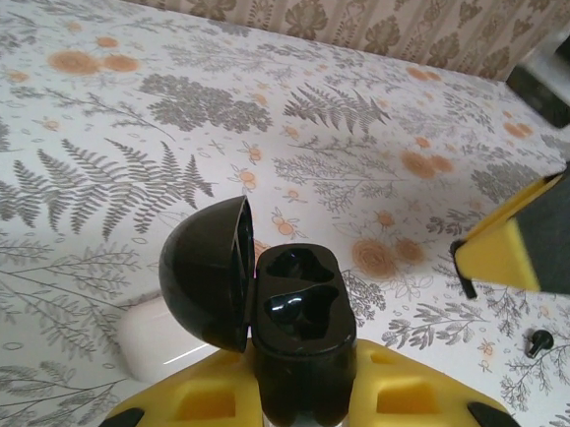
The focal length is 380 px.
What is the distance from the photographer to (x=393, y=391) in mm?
68

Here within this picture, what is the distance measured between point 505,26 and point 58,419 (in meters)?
0.836

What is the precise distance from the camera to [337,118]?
0.452m

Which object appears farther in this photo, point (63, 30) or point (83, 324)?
point (63, 30)

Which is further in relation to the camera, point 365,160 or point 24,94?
point 365,160

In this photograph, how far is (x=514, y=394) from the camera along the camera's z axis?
10.61 inches

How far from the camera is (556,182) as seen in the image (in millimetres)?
168

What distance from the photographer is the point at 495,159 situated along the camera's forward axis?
51.4 cm

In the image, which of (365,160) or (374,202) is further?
(365,160)

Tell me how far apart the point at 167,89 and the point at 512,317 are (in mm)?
384

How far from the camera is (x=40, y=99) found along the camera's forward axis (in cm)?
32.0

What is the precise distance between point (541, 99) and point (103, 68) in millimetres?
366

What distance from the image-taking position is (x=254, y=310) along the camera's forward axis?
7.6cm

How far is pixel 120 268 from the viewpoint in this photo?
0.243 metres

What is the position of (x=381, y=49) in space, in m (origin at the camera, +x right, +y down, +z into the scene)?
(0.163, -0.276, 0.644)

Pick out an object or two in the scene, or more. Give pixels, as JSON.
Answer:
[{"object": "black glossy charging case", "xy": [299, 330]}]

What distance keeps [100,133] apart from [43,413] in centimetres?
21.1

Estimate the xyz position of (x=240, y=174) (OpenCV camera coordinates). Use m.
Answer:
(-0.038, -0.034, 0.335)
